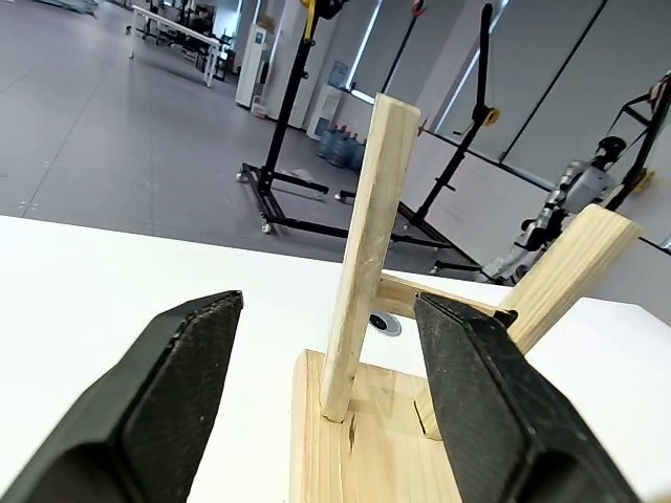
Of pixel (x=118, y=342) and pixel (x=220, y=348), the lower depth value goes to pixel (x=220, y=348).
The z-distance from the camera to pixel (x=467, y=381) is three inches.
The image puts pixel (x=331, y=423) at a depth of nine inches.
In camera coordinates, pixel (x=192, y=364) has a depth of three inches.
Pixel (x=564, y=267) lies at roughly seven inches from the camera.
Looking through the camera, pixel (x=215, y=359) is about three inches away.
